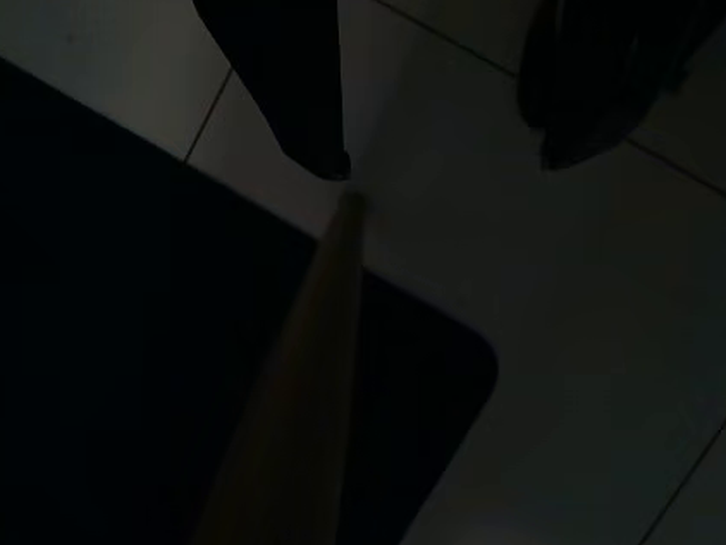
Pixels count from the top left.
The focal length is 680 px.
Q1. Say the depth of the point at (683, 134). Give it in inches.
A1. That's 24.4 inches.

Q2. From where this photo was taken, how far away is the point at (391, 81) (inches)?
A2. The depth is 26.1 inches.

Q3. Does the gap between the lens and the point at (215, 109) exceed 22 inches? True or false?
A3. true

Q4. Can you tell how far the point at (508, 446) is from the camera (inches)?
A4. 27.3 inches, roughly.

